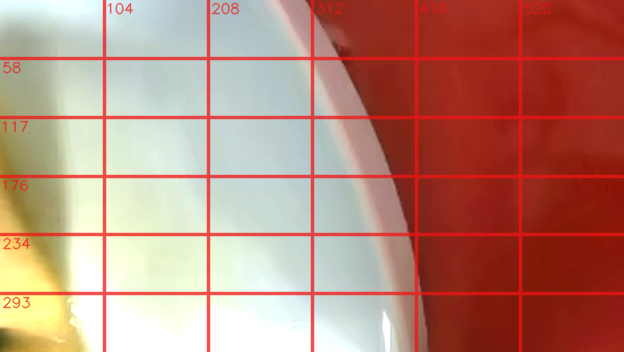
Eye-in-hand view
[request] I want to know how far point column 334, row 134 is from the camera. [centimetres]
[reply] 9.6
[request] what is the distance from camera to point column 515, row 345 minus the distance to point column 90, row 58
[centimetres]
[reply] -3.1
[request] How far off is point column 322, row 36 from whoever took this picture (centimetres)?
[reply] 9.5
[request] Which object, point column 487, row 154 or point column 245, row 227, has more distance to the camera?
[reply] point column 245, row 227
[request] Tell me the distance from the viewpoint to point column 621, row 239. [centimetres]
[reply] 7.8
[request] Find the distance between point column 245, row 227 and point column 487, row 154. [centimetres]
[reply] 4.3
